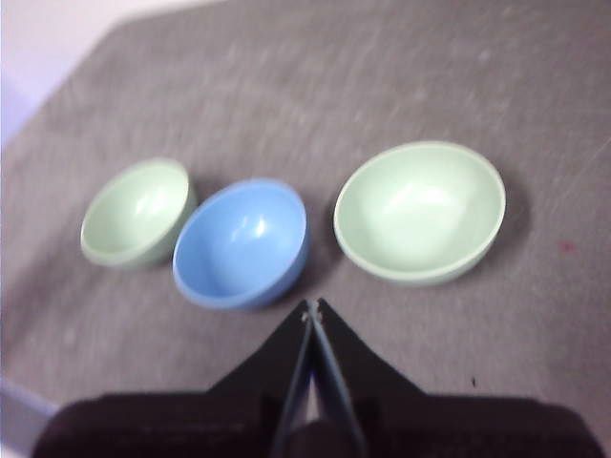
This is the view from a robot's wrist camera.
The spot at pixel (522, 119) vs the spot at pixel (584, 283): how much deeper into the scene is the first? Tell me briefly.
Roughly 104 mm farther from the camera.
What's the distance to the blue bowl at (241, 243) from the camera position? Tell me briefly.
Roughly 461 mm from the viewpoint.
Find the distance between the spot at pixel (180, 29) and the camera. Tell me briefly.
Looks like 836 mm.
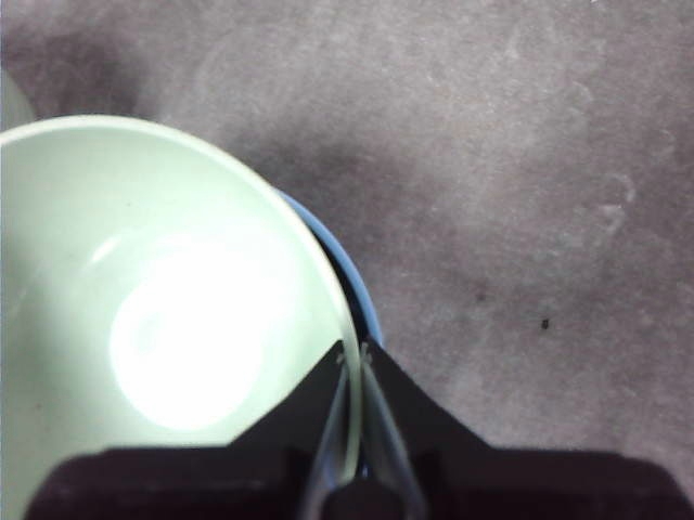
The spot at pixel (33, 62) vs the blue bowl at (354, 287): how much deeper into the scene is the first? Tell me briefly.
Roughly 89 mm farther from the camera.
What's the distance to the spot at pixel (474, 182) from the camera position? Tell me briefly.
Roughly 187 mm from the viewpoint.
Find the distance between the spot at pixel (409, 302) and the camera. Tell me briefly.
Looks like 187 mm.
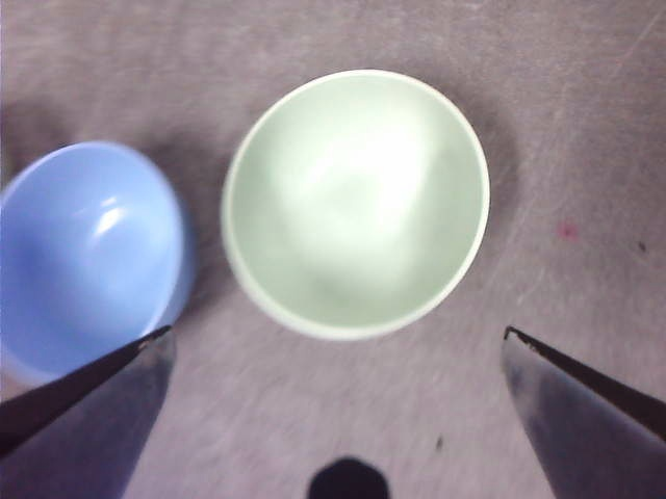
What's the distance to the blue ridged bowl at (88, 255) from the camera position? Tell me briefly.
Roughly 326 mm from the viewpoint.
Find the distance between the spot at pixel (505, 41) and the camera. Tell me briefly.
Looks like 287 mm.
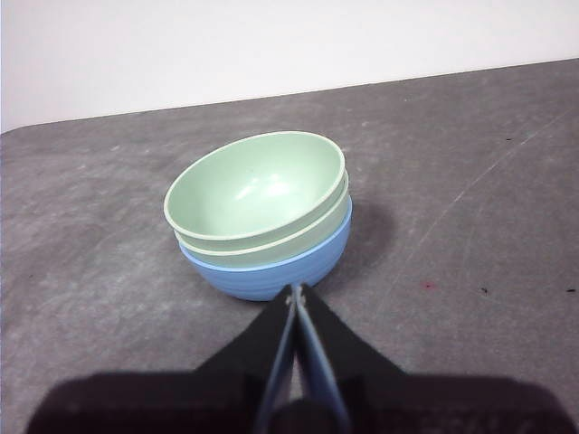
What's the distance to the spot at pixel (157, 24) from the camera position? Tell me briefly.
Roughly 738 mm from the viewpoint.
Find the distance between the blue bowl at (272, 272) and the camera. Tell me briefly.
Looks like 268 mm.
